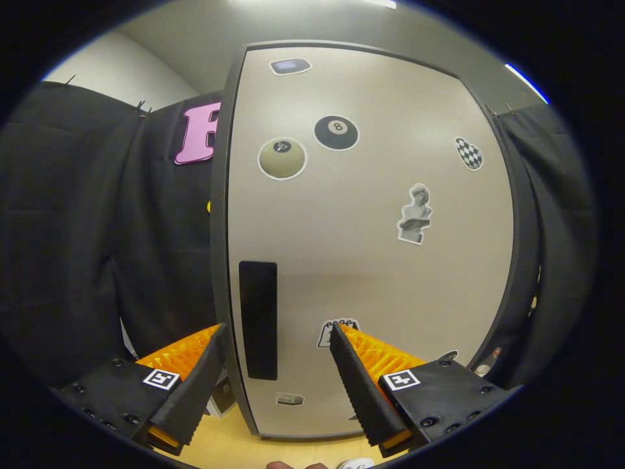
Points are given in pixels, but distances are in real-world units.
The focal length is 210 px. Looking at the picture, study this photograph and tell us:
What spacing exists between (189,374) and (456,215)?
25.6 centimetres

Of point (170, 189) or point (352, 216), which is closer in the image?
point (352, 216)

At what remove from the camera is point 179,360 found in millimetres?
73

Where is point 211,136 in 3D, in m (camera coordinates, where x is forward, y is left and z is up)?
(0.671, 0.372, 0.439)

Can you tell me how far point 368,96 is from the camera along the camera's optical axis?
0.585ft

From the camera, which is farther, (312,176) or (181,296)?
(181,296)

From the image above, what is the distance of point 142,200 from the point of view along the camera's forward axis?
2.156 ft

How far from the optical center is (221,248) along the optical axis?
17.7 cm

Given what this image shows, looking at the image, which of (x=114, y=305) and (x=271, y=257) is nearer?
(x=271, y=257)

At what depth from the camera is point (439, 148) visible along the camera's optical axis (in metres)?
0.18

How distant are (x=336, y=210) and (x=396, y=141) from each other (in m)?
0.10

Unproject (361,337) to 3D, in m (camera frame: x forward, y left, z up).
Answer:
(0.119, -0.033, -0.074)

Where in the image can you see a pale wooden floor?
(228, 446)

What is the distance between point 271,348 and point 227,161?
214mm

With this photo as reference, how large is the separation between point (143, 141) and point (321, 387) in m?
1.16

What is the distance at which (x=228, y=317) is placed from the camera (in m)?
0.18

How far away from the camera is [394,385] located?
0.06 m

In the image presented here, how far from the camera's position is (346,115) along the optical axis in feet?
0.59

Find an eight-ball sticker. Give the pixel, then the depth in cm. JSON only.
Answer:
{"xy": [336, 133], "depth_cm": 17.9}
